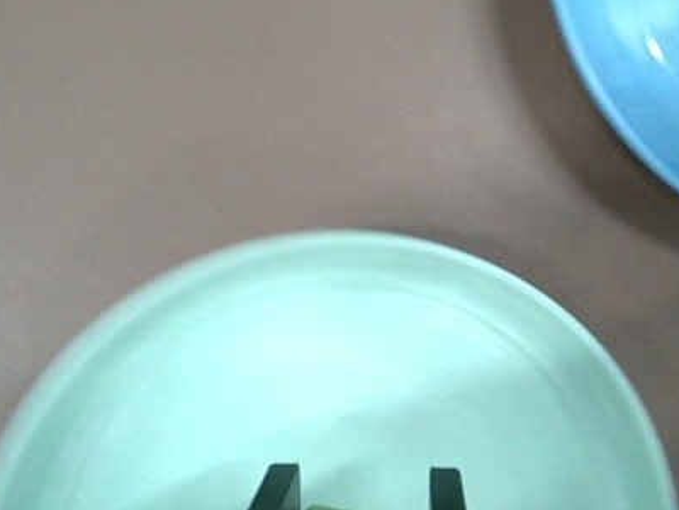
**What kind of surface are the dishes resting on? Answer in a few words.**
A plain brownish surface

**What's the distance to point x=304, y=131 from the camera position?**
212mm

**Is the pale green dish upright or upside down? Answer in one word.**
Upright

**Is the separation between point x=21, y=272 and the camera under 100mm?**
no

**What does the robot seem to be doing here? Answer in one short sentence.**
The gripper seems to be picking up or placing something small over a pale green plate.

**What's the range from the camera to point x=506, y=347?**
198mm

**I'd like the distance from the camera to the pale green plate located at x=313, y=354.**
200mm

